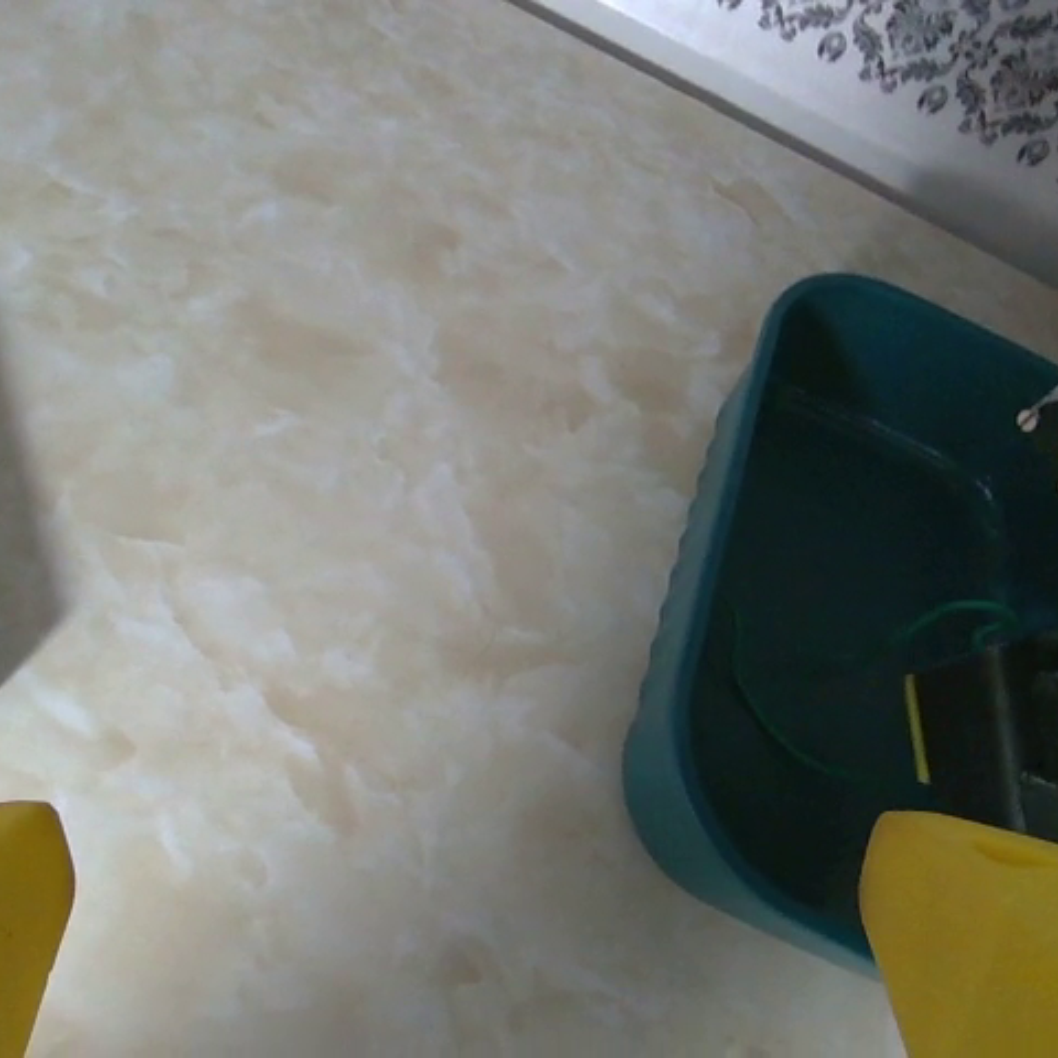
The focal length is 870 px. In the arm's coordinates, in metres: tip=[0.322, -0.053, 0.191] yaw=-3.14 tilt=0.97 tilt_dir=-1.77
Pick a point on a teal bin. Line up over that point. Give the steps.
Teal bin: pixel (878, 494)
Where the gripper would land: (289, 940)
Offset right in the picture ~ 0.231 m
Offset up in the picture ~ 0.178 m
Picture right, in the arm's axes = (cos(yaw), sin(yaw)) = (cos(-3.14), sin(-3.14)) = (-1.000, -0.002)
Picture up, in the arm's axes = (-sin(yaw), cos(yaw)) = (0.002, -1.000)
Move = offset right * picture right + offset up * picture up = 0.231 * (-1.000, -0.002) + 0.178 * (0.002, -1.000) = (-0.231, -0.178) m
Goal = tip + move = (0.322, -0.053) + (-0.231, -0.178) = (0.091, -0.231) m
Length of the move = sqrt((-0.231)**2 + (-0.178)**2) = 0.292 m
Lined up to begin with (within 0.02 m)? 0.292 >= 0.02, so no
